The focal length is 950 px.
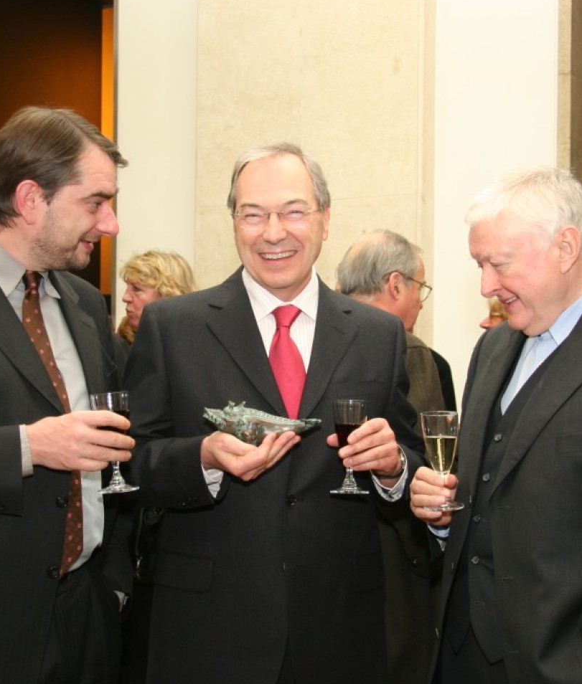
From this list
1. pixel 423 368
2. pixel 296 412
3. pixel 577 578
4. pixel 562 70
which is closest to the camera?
pixel 577 578

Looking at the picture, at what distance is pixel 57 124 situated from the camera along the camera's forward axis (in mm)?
2733

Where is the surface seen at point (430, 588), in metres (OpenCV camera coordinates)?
(0.52, 0.92, 3.59)

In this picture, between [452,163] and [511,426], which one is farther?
[452,163]

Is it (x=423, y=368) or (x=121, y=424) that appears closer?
(x=121, y=424)

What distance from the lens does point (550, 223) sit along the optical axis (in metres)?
2.34

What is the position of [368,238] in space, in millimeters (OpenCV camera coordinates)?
(338, -452, 4161)

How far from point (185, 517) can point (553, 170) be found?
1.32 metres

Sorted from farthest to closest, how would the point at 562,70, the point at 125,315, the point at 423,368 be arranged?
the point at 125,315 > the point at 562,70 > the point at 423,368

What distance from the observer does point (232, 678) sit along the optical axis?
2371 mm

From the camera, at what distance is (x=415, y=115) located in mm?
5066

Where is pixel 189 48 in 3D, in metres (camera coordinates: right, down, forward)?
(-0.63, -1.83, 5.93)

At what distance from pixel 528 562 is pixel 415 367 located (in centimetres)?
149

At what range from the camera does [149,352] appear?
2.56 metres

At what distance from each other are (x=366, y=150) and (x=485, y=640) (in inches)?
132

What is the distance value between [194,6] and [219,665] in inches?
180

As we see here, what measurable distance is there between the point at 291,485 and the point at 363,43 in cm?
336

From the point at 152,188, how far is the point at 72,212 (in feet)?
11.2

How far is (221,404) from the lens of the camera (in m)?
2.51

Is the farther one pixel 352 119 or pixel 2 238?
pixel 352 119

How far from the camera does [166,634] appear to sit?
2.45 meters

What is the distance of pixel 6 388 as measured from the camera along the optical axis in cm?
243

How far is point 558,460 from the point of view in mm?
2167
